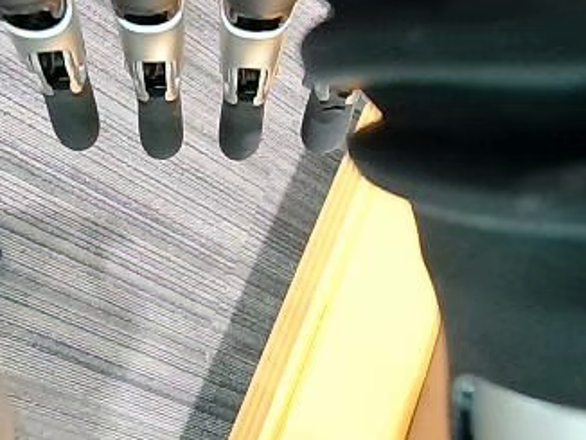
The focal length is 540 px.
Which is closest to the camera between the surface at [229, 221] and the surface at [367, 313]?
The surface at [367, 313].
The surface at [101, 185] is further than the surface at [78, 123] by how much?
~40.8 cm.
Tell me the distance between the camera and the surface at [392, 343].
~52.3 cm.
How far away does the surface at [328, 399] sit from the point where this was shot?
~48.1 cm.
Quick sanity check: the surface at [570, 261] more than 2 cm out from the camera?
Yes.
